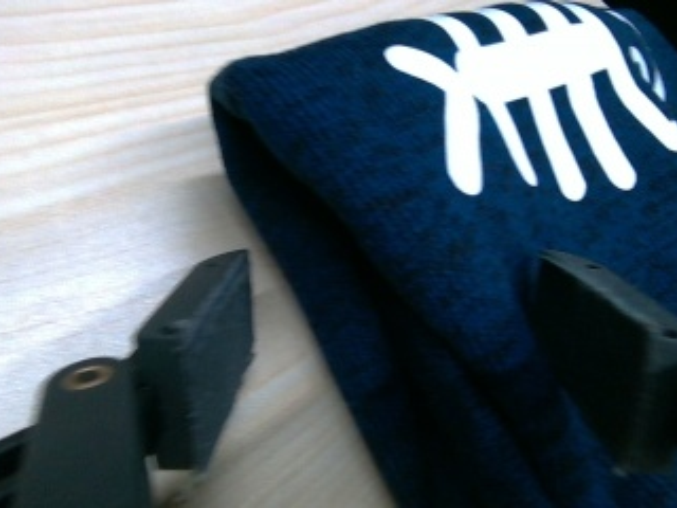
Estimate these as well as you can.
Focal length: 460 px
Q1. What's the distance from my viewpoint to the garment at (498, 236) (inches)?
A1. Around 3.4 inches

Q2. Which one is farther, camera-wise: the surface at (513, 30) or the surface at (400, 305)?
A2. The surface at (513, 30)

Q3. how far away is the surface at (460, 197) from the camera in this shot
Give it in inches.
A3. Around 3.6 inches

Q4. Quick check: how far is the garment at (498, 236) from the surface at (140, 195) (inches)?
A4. Around 3.4 inches

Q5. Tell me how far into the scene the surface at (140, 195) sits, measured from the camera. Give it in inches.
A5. Around 4.6 inches

